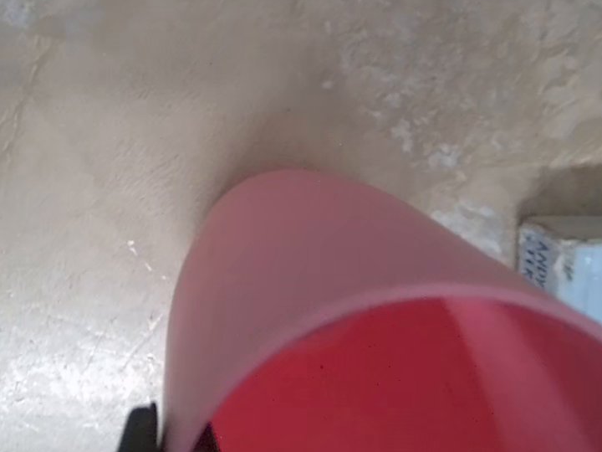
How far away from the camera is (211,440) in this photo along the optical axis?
90mm

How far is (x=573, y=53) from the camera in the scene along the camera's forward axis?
0.633ft

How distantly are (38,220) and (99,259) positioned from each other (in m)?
0.02

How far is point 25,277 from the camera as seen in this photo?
0.580 ft

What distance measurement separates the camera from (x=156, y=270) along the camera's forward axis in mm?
185

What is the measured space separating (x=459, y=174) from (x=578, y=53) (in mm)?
49

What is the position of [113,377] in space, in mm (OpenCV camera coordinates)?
(-64, 47, 192)

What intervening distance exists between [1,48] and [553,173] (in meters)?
0.18

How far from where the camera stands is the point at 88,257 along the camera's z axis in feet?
0.59

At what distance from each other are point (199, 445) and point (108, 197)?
0.345ft

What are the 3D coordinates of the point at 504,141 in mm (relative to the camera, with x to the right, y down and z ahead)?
(61, -26, 196)

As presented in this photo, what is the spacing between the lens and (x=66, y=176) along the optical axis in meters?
0.17

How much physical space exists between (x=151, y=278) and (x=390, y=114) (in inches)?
3.58

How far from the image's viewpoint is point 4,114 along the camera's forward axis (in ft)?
0.53

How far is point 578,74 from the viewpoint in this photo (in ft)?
0.64

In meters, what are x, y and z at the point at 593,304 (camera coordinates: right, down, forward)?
(0.079, 0.018, 0.189)

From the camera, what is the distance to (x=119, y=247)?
0.18 metres

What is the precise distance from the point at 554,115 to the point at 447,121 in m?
0.03
